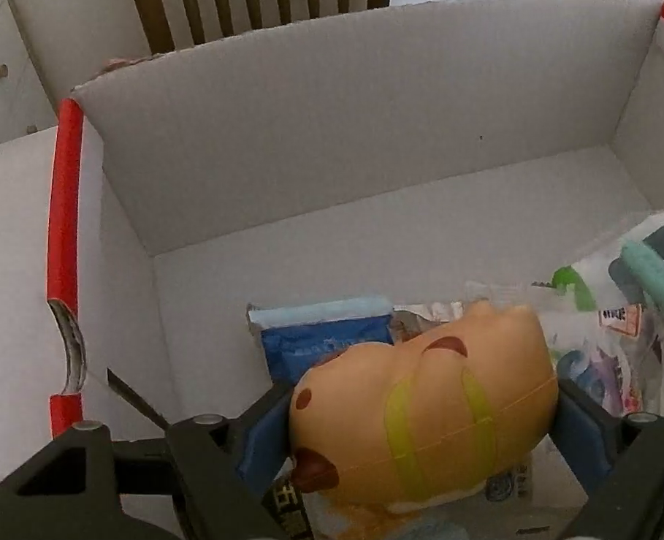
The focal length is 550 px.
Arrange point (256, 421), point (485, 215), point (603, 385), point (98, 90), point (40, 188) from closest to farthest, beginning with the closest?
point (256, 421) → point (603, 385) → point (98, 90) → point (485, 215) → point (40, 188)

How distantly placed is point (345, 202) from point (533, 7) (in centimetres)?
13.4

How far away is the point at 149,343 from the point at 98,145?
0.082 meters

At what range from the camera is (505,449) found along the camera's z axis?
0.119 meters

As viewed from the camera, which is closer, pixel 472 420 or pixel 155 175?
pixel 472 420

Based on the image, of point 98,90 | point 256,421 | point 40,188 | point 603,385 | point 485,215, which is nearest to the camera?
point 256,421

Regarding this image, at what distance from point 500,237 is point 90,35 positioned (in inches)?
36.63

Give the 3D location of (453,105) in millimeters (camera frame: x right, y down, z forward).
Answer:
(56, -77, 244)

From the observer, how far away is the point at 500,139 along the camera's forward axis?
0.271 metres

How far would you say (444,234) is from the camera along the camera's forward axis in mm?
271

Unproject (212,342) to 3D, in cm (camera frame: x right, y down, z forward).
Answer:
(-5.5, 3.3, 24.8)

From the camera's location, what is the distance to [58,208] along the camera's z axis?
157 millimetres

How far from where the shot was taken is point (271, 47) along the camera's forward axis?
196 mm

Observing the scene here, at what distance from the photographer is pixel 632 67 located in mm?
244

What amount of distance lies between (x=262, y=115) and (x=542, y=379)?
156mm

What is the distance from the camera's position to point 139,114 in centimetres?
20.2

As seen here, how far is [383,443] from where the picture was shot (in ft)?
0.386

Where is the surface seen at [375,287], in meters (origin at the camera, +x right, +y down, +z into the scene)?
(0.021, 0.008, 0.258)

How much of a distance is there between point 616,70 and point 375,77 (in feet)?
0.435

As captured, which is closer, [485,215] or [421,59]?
[421,59]

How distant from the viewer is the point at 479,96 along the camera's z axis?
242 millimetres

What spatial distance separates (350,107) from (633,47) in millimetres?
150

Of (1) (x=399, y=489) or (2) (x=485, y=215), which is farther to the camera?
(2) (x=485, y=215)
